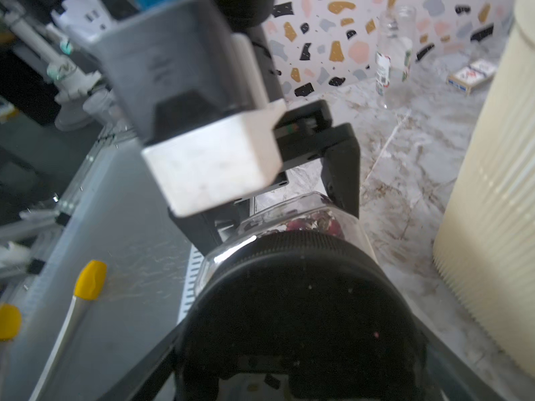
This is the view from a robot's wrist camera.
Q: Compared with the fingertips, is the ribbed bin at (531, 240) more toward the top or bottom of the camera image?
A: top
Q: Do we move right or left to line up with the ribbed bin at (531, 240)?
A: right
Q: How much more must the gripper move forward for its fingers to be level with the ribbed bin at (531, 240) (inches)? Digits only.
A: 2.4
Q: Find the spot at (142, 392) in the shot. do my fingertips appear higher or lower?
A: higher
